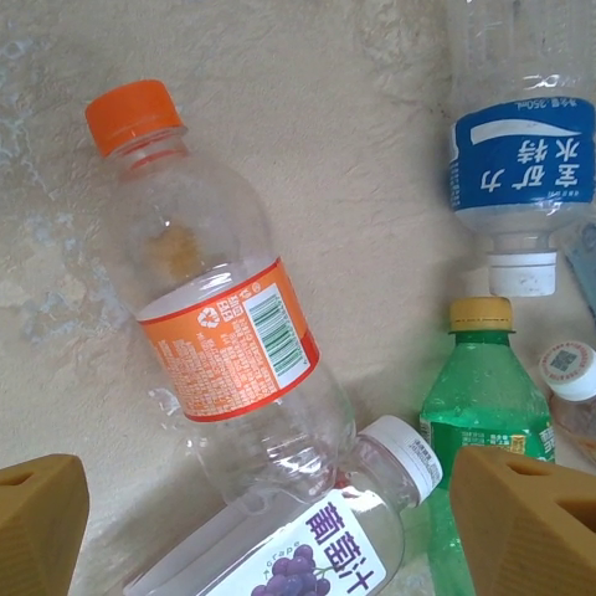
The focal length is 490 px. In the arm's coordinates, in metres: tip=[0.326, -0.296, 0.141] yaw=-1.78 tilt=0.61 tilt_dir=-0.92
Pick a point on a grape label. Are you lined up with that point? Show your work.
Grape label: pixel (322, 555)
Where the gripper would land if it went straight down: (166, 391)
Error right in the image ~ 0.064 m
Error up in the image ~ -0.072 m
Image right, in the arm's axes = (cos(yaw), sin(yaw)) = (cos(-1.78), sin(-1.78)) = (-0.208, -0.978)
Image up, in the arm's axes = (-sin(yaw), cos(yaw)) = (0.978, -0.208)
Move = error right * image right + error up * image up = 0.064 * (-0.208, -0.978) + (-0.072) * (0.978, -0.208) = (-0.084, -0.048) m
Goal = tip + move = (0.326, -0.296) + (-0.084, -0.048) = (0.242, -0.344) m
Distance to move = sqrt((-0.084)**2 + (-0.048)**2) = 0.097 m
Lined up (within 0.02 m)? 0.097 >= 0.02, so no
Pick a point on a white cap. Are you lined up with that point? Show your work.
White cap: pixel (388, 431)
Where the gripper would land if it went straight down: (166, 391)
Error right in the image ~ 0.106 m
Error up in the image ~ -0.030 m
Image right, in the arm's axes = (cos(yaw), sin(yaw)) = (cos(-1.78), sin(-1.78)) = (-0.208, -0.978)
Image up, in the arm's axes = (-sin(yaw), cos(yaw)) = (0.978, -0.208)
Move = error right * image right + error up * image up = 0.106 * (-0.208, -0.978) + (-0.030) * (0.978, -0.208) = (-0.051, -0.097) m
Goal = tip + move = (0.326, -0.296) + (-0.051, -0.097) = (0.275, -0.393) m
Distance to move = sqrt((-0.051)**2 + (-0.097)**2) = 0.110 m
Lined up (within 0.02 m)? 0.110 >= 0.02, so no
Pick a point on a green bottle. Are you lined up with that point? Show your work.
Green bottle: pixel (484, 400)
Where the gripper would land if it went straight down: (166, 391)
Error right in the image ~ 0.151 m
Error up in the image ~ -0.016 m
Image right, in the arm's axes = (cos(yaw), sin(yaw)) = (cos(-1.78), sin(-1.78)) = (-0.208, -0.978)
Image up, in the arm's axes = (-sin(yaw), cos(yaw)) = (0.978, -0.208)
Move = error right * image right + error up * image up = 0.151 * (-0.208, -0.978) + (-0.016) * (0.978, -0.208) = (-0.047, -0.144) m
Goal = tip + move = (0.326, -0.296) + (-0.047, -0.144) = (0.279, -0.440) m
Distance to move = sqrt((-0.047)**2 + (-0.144)**2) = 0.151 m
Lined up (within 0.02 m)? 0.151 >= 0.02, so no
